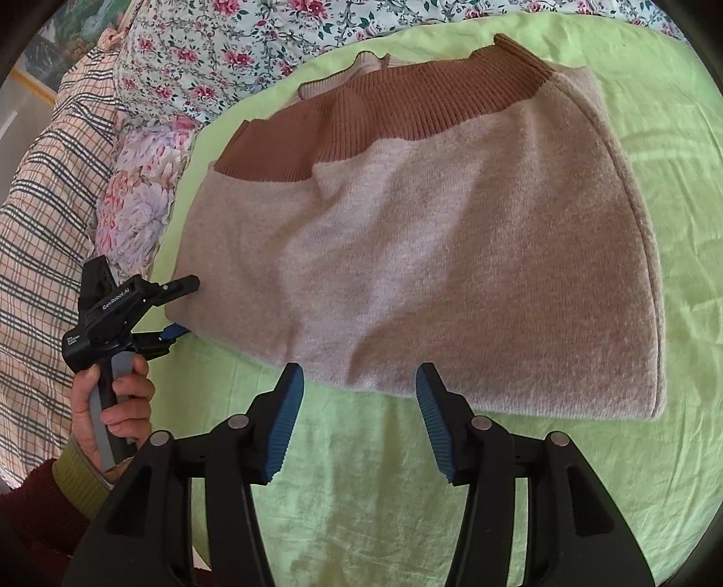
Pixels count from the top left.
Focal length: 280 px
Which is nearest the camera out of the point at (468,307) and the point at (389,169)?
Answer:
the point at (468,307)
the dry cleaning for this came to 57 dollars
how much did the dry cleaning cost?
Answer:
57 dollars
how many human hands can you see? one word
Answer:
one
Could you estimate how much farther the point at (150,202) is from the camera than the point at (348,525)? Report lengths in cm.
Answer:
32.1 centimetres
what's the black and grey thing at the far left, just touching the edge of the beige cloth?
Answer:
a handheld gripper
Find the depth of the folded sweater at (452,253). Report lengths in cm.
Answer:
15.6 centimetres
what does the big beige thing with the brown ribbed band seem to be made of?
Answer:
soft knit, wool-like fabric
distance from camera to the point at (168,214)? Report lengths in cm.
Answer:
48.4 centimetres
